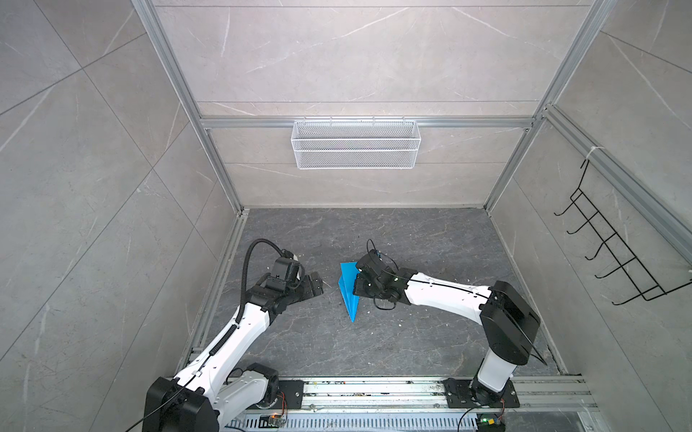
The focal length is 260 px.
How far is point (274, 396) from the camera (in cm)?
68.0
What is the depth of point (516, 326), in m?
0.48
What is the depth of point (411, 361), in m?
0.81
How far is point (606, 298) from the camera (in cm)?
71.2
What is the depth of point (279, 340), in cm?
85.2
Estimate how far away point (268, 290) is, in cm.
58.8
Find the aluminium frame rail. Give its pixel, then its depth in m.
(193, 350), 0.853 m
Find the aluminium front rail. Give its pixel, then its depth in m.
(562, 394), 0.765 m
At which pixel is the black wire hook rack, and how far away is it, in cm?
(580, 217), 77.3 cm
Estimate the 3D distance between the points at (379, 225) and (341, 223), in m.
0.17
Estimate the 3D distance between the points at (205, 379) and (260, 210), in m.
0.90
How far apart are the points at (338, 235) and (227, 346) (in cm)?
70.5
